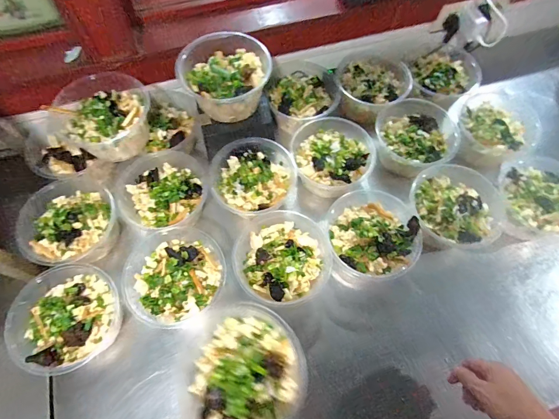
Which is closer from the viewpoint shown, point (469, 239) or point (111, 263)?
point (469, 239)

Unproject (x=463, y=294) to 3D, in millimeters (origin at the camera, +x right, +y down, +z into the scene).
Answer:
(352, 162, 648)

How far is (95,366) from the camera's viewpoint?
59.8cm

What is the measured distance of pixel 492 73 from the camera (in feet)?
4.24

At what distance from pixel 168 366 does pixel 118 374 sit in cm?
8.5

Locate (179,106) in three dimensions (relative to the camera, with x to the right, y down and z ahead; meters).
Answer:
(-0.231, -0.236, 0.779)

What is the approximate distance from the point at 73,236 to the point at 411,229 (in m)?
0.60

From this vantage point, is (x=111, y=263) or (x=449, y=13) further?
(x=449, y=13)

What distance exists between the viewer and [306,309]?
63.0 cm

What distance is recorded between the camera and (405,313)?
0.64 m

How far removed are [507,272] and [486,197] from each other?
153mm

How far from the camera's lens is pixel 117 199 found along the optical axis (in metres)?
0.62

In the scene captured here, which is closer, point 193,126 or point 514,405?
point 514,405

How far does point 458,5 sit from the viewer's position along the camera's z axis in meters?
0.81

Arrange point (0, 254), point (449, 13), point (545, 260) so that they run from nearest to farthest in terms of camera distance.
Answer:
point (0, 254) → point (545, 260) → point (449, 13)

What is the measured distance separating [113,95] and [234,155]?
0.25 metres

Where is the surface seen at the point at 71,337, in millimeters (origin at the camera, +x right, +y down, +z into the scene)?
(-327, 201, 532)

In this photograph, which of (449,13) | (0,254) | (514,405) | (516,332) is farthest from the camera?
(449,13)

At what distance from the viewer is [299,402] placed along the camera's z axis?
1.340 ft

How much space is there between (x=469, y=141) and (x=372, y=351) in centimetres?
47.4

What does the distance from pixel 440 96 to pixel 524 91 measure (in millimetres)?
338

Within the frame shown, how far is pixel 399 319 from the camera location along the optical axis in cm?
63.5

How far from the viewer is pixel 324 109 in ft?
2.44
